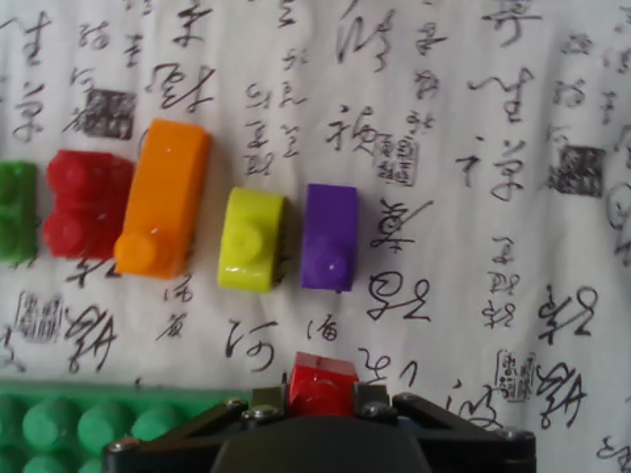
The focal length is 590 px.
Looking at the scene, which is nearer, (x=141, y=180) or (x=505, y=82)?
(x=141, y=180)

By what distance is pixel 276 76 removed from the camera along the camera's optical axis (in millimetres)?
377

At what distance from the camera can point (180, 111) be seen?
37.8 cm

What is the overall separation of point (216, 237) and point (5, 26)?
18.6cm

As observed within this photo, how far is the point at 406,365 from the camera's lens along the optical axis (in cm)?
38.0

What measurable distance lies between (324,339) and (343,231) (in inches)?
3.07

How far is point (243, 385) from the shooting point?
381 mm

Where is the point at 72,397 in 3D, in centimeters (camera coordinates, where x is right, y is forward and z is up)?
(-14.6, 36.3, -9.7)

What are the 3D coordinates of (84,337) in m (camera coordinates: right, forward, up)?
(-0.146, 0.381, -0.063)

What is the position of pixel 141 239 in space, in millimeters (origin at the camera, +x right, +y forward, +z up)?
(-94, 325, -2)

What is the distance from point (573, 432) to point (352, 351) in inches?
5.96

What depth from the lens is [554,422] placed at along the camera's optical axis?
0.38 metres

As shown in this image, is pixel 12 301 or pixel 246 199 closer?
pixel 246 199

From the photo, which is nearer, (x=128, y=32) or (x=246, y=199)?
(x=246, y=199)

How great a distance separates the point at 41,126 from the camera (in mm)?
379

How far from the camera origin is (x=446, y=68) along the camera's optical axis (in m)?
0.38

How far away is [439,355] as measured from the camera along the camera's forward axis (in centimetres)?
38.0

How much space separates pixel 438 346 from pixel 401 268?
0.180 feet

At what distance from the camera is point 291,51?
0.38 m

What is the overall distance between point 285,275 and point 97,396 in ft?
0.44

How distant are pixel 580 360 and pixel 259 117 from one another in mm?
258
